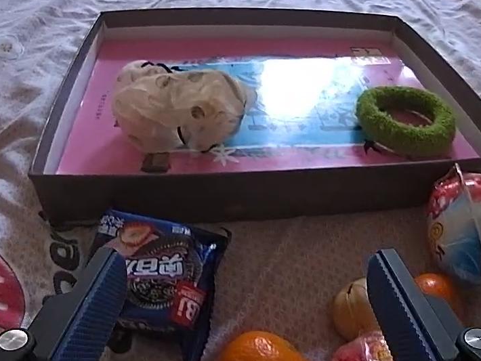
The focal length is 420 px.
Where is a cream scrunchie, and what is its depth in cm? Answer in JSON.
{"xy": [177, 108], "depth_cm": 22.4}
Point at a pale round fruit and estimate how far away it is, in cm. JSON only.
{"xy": [353, 307], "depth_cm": 17.7}
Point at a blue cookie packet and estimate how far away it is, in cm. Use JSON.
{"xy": [163, 284], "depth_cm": 16.6}
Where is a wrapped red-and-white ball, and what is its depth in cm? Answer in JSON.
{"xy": [468, 229], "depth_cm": 18.1}
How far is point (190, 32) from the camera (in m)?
0.386
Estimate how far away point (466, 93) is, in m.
0.303
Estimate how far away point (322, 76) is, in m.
0.350
